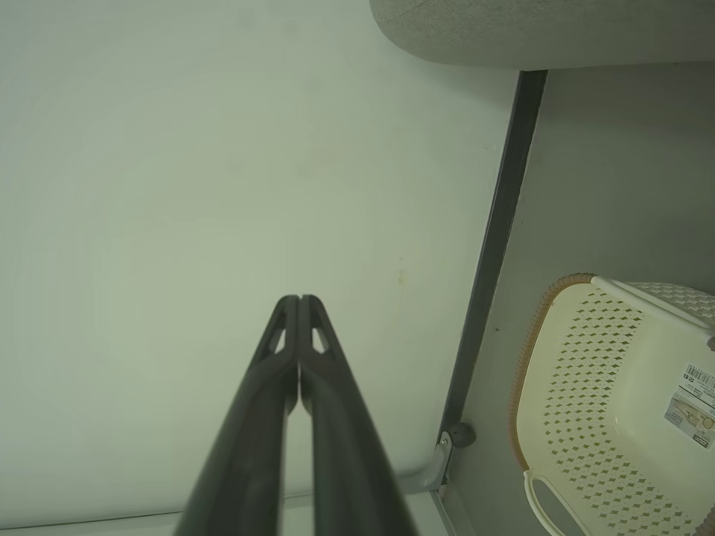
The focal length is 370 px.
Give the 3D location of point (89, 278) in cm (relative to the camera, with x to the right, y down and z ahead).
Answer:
(-46.0, 1.6, 57.8)

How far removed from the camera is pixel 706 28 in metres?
0.230

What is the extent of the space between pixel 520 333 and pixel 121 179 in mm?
759

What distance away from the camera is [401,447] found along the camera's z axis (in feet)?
3.262

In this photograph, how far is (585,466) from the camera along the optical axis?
51.4cm

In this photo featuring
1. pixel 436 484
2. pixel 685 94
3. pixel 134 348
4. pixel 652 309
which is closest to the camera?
pixel 652 309

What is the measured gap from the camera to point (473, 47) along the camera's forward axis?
1.285 feet

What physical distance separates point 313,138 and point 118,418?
27.52 inches

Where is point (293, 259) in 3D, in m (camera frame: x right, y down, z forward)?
(-0.119, -0.016, 0.674)

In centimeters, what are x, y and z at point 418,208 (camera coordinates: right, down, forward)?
(10.8, -10.8, 69.7)

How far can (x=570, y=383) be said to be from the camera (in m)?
0.534

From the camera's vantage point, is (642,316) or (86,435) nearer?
(642,316)

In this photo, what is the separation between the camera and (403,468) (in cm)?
103.9

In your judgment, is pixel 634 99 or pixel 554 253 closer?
pixel 634 99

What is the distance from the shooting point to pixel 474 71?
619mm

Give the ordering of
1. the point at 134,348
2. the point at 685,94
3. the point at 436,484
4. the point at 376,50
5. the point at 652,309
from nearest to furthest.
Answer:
the point at 652,309
the point at 685,94
the point at 376,50
the point at 134,348
the point at 436,484

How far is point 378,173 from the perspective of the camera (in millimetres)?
650

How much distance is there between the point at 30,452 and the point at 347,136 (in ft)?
3.101

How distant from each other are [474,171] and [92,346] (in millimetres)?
780

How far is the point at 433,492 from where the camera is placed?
1.005 metres

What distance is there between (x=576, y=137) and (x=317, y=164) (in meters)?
0.399

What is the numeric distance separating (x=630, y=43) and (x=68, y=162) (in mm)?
660

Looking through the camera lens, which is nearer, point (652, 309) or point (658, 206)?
point (652, 309)
